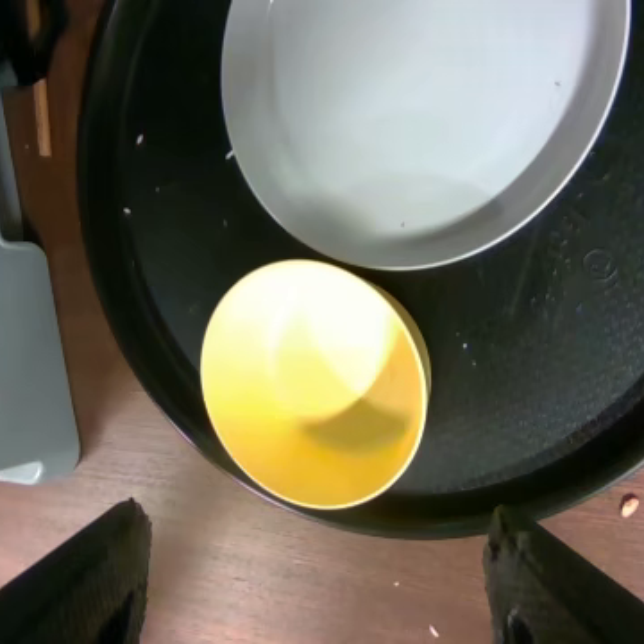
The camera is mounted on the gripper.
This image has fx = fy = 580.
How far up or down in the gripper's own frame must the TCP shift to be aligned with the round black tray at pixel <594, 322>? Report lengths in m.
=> 0.035 m down
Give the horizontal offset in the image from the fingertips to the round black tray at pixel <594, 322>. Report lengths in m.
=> 0.122 m right
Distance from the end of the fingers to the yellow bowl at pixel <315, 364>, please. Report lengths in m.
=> roughly 0.224 m
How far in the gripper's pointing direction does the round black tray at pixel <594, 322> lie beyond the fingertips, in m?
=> roughly 0.159 m
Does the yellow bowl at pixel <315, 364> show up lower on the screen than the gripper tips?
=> no
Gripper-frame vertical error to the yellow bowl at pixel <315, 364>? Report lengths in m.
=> 0.083 m down
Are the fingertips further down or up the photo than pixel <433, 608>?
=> up
